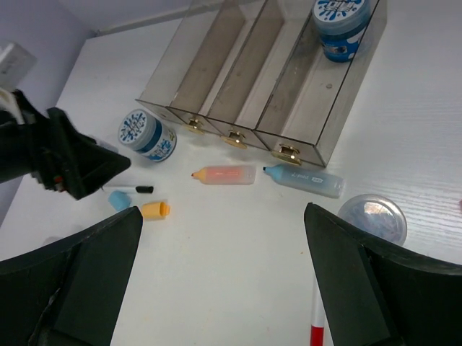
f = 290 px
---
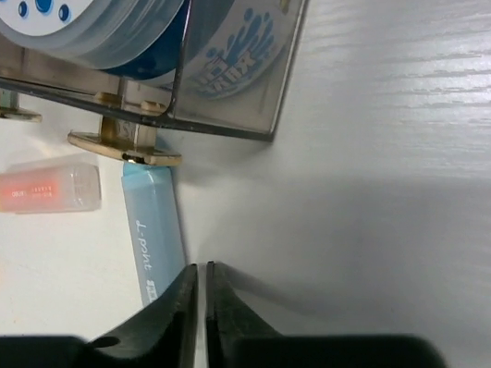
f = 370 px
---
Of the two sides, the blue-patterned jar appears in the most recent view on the left.
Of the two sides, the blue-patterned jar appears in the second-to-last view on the right.
